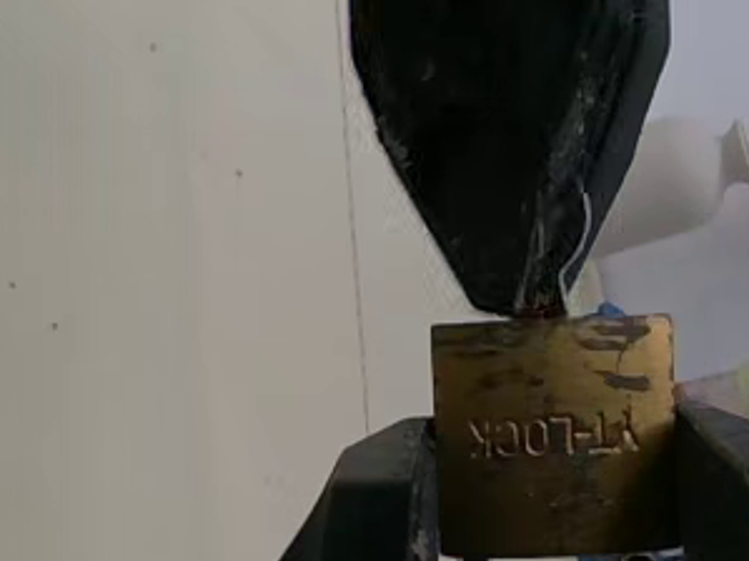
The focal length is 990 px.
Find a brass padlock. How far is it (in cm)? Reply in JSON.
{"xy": [554, 409], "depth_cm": 9.8}
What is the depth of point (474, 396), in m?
0.098
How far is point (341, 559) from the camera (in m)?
0.073
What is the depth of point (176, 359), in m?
0.258
